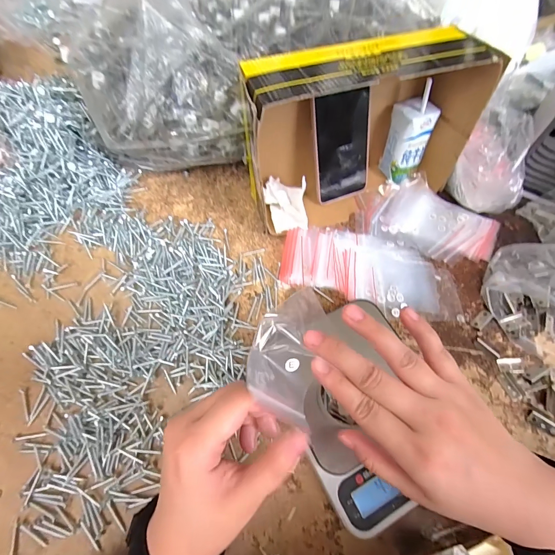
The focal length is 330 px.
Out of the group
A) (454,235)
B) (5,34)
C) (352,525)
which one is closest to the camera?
(352,525)

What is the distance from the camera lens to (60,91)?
1.660ft

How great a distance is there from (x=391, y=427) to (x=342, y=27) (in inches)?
19.57

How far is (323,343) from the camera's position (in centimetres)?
21.4

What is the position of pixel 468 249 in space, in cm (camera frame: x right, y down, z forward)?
(25.8, -3.8, 44.2)

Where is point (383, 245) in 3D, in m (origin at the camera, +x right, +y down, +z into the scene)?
(0.145, -0.043, 0.447)

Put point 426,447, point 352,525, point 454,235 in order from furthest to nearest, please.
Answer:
point 454,235 → point 352,525 → point 426,447

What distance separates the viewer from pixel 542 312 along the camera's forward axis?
1.326 ft

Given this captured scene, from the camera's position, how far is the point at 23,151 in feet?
1.461

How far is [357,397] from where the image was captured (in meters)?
0.203

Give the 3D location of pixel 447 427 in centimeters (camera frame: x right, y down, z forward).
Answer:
(9.8, 8.7, 18.9)

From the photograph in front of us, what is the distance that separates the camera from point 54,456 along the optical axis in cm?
32.1

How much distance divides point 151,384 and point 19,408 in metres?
0.134

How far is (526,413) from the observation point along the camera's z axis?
35.2 centimetres

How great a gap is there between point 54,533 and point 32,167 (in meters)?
0.422

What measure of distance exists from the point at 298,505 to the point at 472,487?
182 mm

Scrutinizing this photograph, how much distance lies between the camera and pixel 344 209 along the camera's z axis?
47.8 centimetres

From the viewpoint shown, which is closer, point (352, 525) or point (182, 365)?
point (352, 525)

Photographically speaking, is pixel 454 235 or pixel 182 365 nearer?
pixel 182 365

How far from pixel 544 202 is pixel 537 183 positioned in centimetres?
3.0

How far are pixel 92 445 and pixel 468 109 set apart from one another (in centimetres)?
56.0

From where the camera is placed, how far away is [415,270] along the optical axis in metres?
0.434

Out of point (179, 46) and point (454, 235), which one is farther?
point (454, 235)
